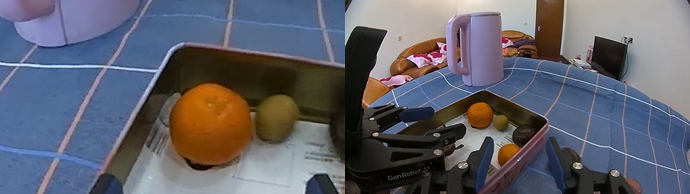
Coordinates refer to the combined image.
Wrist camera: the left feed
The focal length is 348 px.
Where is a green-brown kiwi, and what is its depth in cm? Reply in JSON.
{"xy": [278, 110], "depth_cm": 20.0}
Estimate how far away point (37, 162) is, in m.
0.191
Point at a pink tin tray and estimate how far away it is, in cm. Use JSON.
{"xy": [294, 73], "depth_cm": 20.5}
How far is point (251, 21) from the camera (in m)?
0.323
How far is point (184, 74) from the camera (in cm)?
21.8
